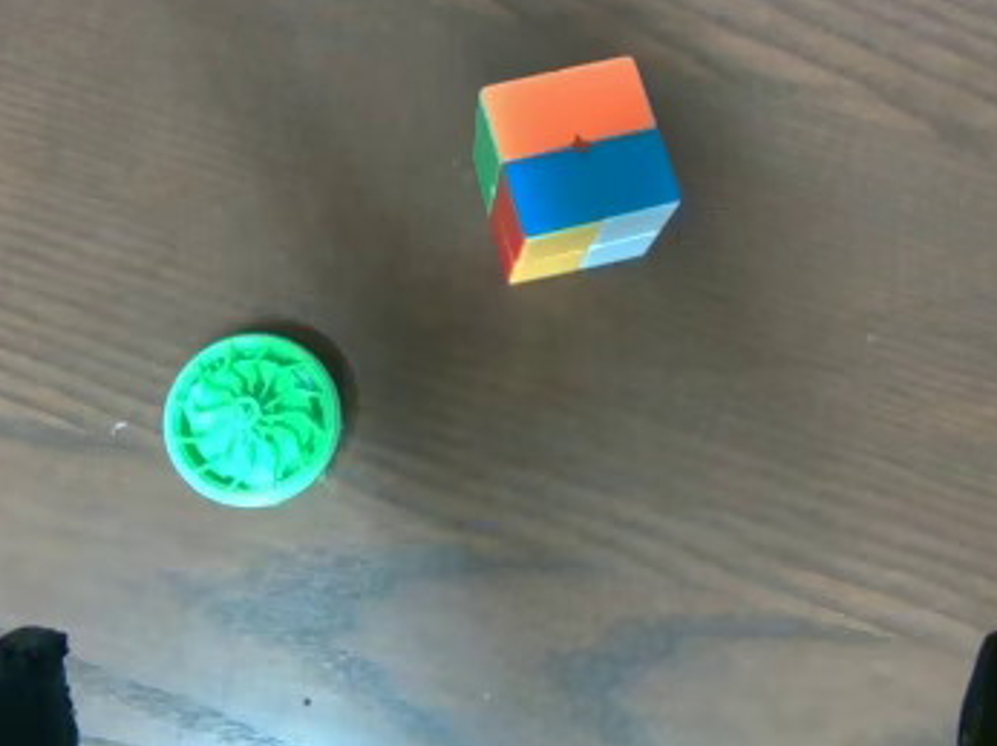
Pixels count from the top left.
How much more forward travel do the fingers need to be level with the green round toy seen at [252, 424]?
16.7 centimeters.
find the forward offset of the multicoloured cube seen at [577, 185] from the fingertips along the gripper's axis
19.7 centimeters.
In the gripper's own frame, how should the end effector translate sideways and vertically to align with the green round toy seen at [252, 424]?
Left: 7.4 centimeters, down: 6.9 centimeters.
